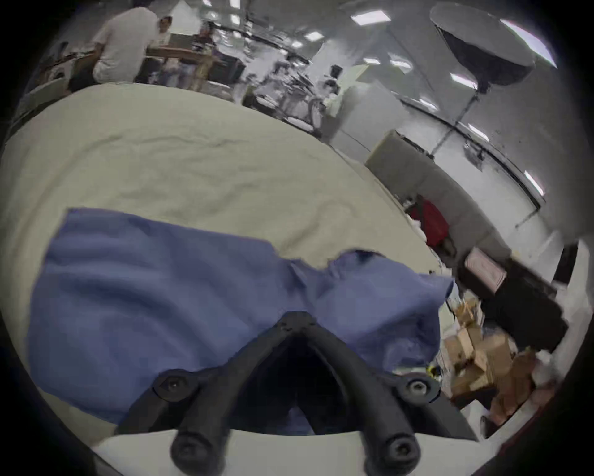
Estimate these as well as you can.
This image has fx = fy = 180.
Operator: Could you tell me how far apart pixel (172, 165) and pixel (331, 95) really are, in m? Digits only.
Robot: 3.118
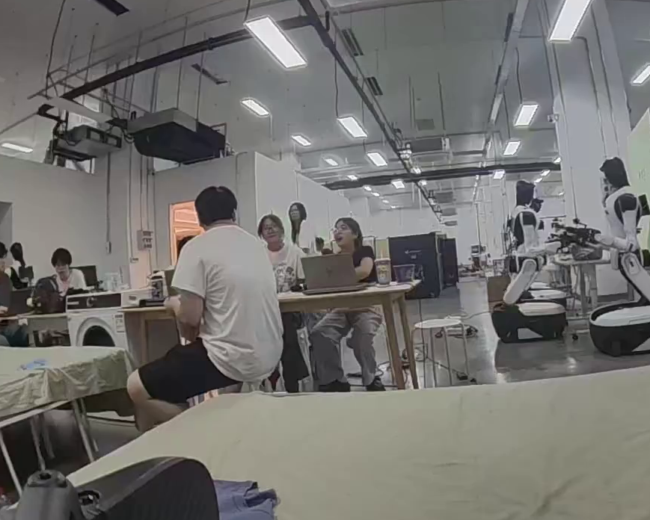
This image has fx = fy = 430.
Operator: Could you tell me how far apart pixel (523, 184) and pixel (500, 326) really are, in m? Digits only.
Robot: 1.399
